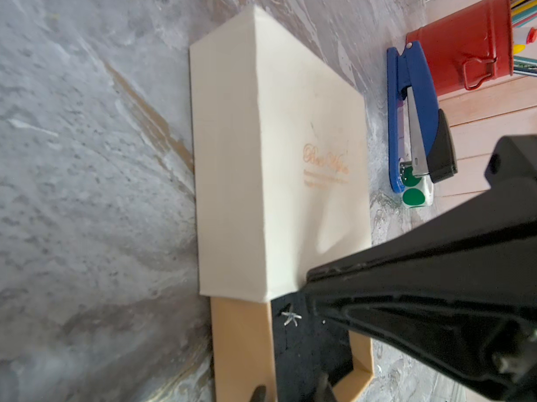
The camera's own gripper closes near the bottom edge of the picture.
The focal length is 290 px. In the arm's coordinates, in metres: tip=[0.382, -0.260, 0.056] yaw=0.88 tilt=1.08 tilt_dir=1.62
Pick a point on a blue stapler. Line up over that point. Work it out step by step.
Blue stapler: pixel (433, 164)
Going straight down, the gripper lands at: (237, 379)
Offset right in the picture: about 0.228 m
Offset up in the picture: about 0.140 m
Picture right, in the arm's axes = (cos(yaw), sin(yaw)) = (cos(0.88), sin(0.88)) = (0.637, 0.771)
Picture up, in the arm's axes = (-sin(yaw), cos(yaw)) = (-0.771, 0.637)
Move = offset right * picture right + offset up * picture up = 0.228 * (0.637, 0.771) + 0.140 * (-0.771, 0.637) = (0.037, 0.265) m
Goal = tip + move = (0.382, -0.260) + (0.037, 0.265) = (0.419, 0.005) m
Length of the move = sqrt(0.037^2 + 0.265^2) = 0.268 m
Lined up to begin with (within 0.02 m)? 0.268 >= 0.02, so no
